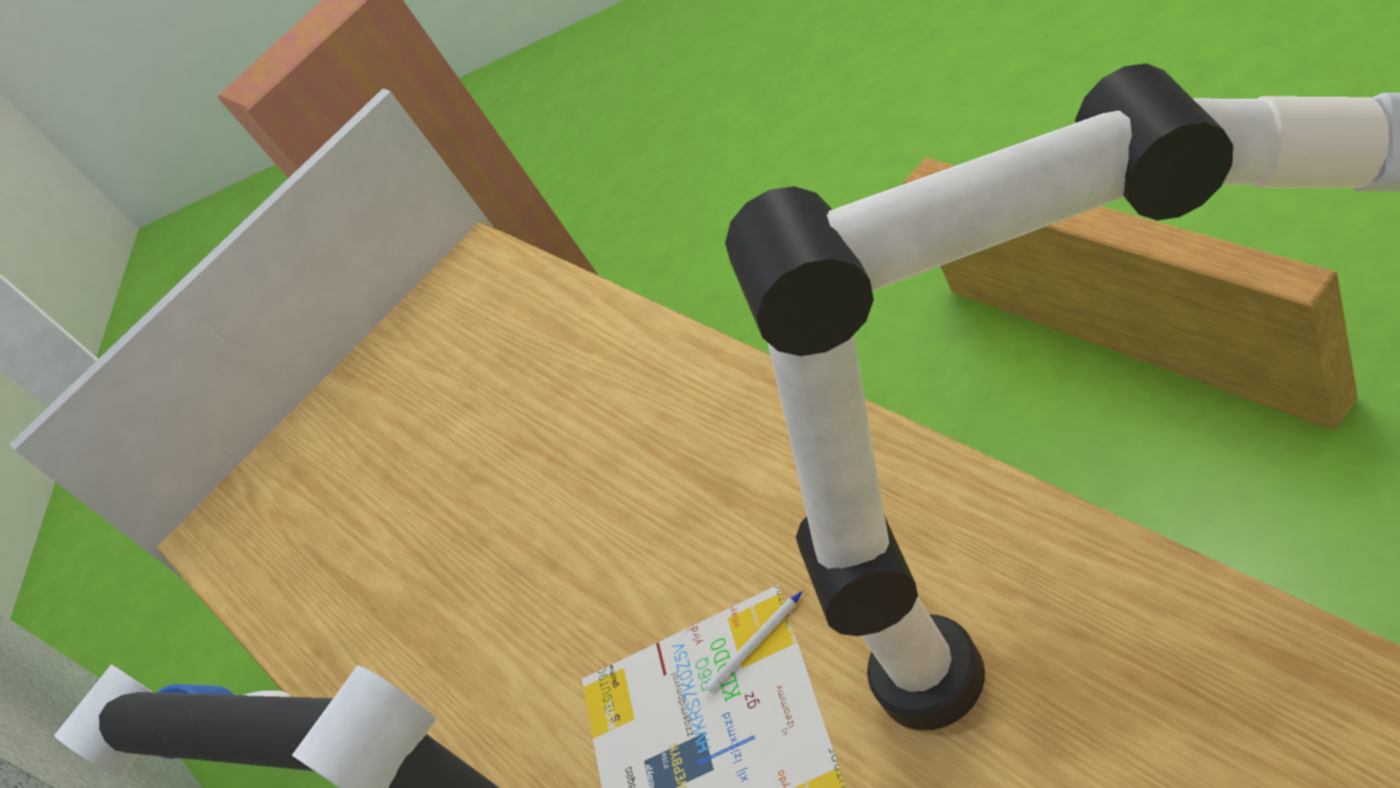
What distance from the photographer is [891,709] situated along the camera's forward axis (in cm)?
112.9

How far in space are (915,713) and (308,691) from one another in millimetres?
707

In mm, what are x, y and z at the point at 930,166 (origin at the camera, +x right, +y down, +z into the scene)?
(431, -425, 2564)

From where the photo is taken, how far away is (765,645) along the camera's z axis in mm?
1262

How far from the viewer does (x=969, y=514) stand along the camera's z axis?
4.118ft

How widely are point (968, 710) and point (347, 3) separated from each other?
4.571 ft

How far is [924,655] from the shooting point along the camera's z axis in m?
1.09

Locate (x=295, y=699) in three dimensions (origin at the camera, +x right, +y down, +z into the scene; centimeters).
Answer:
(-25.2, 19.1, 85.6)

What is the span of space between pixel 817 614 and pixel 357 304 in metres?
0.88

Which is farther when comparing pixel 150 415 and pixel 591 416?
pixel 150 415

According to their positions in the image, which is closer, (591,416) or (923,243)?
(923,243)

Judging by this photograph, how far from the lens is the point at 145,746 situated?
95.6cm

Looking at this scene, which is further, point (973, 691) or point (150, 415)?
point (150, 415)

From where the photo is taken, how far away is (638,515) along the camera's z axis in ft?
4.71

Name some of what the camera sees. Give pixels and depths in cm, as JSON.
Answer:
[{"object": "pen", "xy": [753, 642], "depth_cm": 125.9}]

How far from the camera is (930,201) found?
834 mm

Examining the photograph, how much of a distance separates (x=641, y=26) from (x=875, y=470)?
3252mm

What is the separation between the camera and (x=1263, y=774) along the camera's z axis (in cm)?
100.1
